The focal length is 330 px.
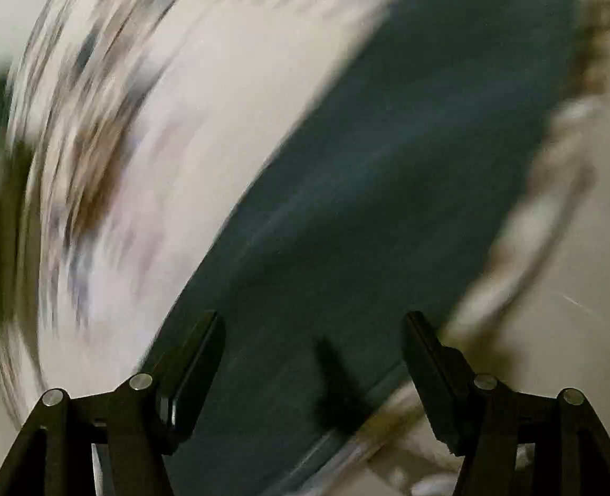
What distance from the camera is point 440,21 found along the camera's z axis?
0.146 meters

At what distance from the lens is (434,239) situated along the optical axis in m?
0.158

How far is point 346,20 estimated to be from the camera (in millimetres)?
167

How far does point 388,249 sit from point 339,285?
0.106 feet

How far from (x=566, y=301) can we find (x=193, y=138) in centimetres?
25.2

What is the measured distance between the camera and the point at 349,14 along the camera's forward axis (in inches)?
6.53

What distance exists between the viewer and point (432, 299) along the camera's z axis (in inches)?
6.22

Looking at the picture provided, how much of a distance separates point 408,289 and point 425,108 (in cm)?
9.8

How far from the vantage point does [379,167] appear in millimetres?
161

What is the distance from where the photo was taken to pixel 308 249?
0.579 ft

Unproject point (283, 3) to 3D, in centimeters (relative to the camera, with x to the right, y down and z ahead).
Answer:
(-1.6, -17.4, 18.4)

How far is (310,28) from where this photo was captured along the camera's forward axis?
17.7 centimetres

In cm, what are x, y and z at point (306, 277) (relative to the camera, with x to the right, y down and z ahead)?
(0.1, 1.6, 17.8)

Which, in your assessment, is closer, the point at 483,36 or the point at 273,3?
the point at 483,36

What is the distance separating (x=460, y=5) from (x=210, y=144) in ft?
0.612

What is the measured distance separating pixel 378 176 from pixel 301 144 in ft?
0.155

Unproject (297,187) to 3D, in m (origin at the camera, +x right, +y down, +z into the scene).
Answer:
(-0.004, -0.033, 0.176)

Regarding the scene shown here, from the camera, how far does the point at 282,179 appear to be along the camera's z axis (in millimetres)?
179

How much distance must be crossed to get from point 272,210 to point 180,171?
7.9cm
